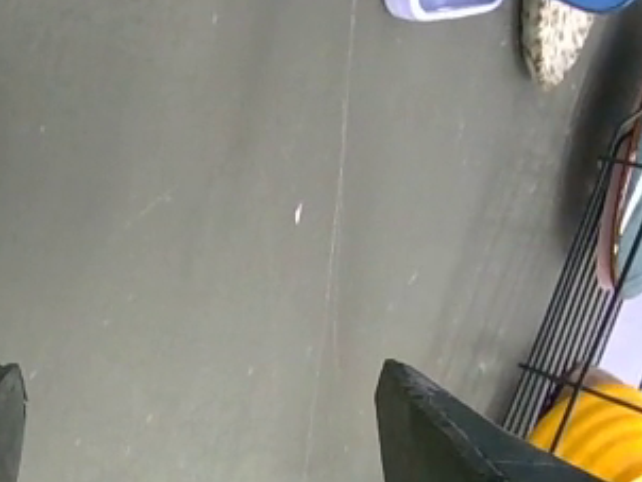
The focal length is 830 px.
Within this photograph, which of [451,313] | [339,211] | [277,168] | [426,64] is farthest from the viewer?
[451,313]

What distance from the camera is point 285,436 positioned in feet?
0.981

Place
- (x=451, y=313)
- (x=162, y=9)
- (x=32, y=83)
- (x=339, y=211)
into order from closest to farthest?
(x=32, y=83)
(x=162, y=9)
(x=339, y=211)
(x=451, y=313)

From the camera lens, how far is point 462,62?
337 mm

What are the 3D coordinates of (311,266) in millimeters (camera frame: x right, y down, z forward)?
(-4, 8, 277)

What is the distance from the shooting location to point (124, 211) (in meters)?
0.189

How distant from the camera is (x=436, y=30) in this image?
30.8cm

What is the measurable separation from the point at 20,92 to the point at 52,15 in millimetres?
16

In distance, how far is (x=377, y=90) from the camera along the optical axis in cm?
28.1

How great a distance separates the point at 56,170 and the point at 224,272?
7.6cm

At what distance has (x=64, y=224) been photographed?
173mm

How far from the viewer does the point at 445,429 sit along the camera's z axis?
112 millimetres

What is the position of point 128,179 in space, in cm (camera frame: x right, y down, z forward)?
(-4.4, -1.4, 18.6)

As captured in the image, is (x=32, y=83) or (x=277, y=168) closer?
(x=32, y=83)

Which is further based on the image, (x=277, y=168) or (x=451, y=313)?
(x=451, y=313)

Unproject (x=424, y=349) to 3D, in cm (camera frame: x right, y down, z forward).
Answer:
(4.7, 5.2, 40.3)

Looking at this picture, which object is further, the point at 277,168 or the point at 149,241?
the point at 277,168

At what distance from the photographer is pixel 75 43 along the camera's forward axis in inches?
6.36

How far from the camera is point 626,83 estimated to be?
58.8 cm

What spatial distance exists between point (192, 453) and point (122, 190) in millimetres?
97

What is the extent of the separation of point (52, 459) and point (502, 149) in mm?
285

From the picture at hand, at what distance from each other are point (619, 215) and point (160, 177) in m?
0.382

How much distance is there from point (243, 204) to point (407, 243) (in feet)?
0.416
